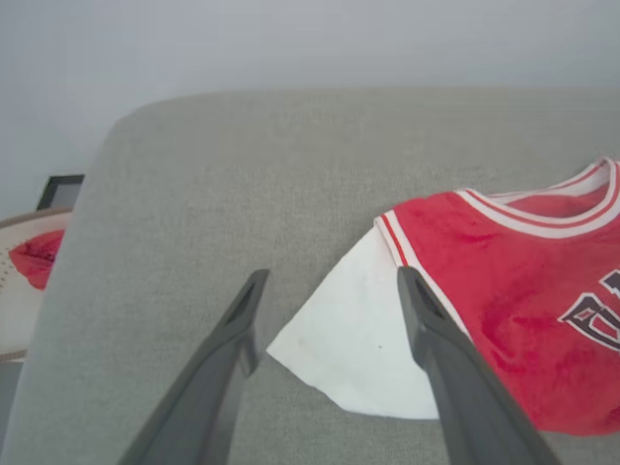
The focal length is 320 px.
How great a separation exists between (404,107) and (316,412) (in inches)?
12.02

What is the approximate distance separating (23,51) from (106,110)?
136 mm

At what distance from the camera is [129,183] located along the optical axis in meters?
0.335

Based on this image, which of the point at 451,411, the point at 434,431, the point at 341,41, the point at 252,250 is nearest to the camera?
the point at 451,411

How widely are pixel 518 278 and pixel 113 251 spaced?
13.26 inches

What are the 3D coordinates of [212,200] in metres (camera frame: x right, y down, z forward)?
(-0.091, -0.030, 0.307)

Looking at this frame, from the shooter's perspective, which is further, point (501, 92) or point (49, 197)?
point (49, 197)

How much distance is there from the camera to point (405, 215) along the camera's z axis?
0.238m

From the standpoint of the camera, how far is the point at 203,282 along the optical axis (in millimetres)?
270

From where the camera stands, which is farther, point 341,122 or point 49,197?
point 49,197

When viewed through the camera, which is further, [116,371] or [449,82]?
[449,82]

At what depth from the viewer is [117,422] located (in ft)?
0.773

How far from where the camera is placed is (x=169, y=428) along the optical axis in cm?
5.8

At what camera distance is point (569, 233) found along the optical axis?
220 mm

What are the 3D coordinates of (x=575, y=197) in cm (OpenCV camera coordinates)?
(22.4, -3.0, 24.5)

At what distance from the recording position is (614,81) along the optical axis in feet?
1.575

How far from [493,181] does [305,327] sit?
0.214 m

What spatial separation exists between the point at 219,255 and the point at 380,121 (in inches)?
8.31

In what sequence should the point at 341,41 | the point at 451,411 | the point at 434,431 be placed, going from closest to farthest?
the point at 451,411 < the point at 434,431 < the point at 341,41

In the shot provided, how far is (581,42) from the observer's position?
1.408 feet

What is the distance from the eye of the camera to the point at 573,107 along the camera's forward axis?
32.5 centimetres

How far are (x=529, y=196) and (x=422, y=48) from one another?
31.6cm

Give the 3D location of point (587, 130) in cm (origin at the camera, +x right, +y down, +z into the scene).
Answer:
(29.6, -11.0, 30.4)
